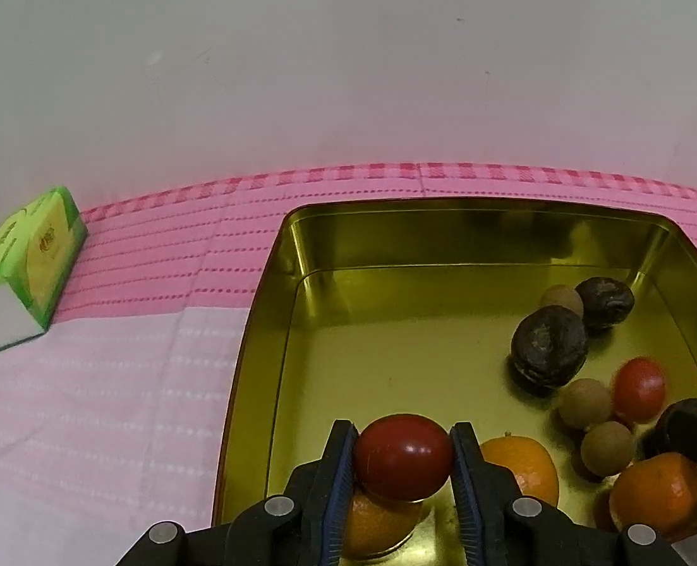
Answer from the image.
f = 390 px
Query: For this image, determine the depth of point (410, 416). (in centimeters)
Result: 10.5
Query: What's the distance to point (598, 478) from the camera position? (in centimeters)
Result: 12.5
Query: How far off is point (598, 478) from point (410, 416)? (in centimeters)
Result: 10.1
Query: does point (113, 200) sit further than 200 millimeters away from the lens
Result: Yes
